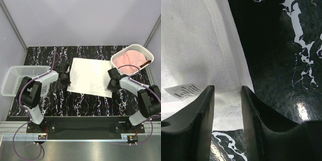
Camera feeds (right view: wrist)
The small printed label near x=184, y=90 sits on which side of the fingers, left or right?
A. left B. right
A
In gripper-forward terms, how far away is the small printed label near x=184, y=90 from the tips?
0.009m
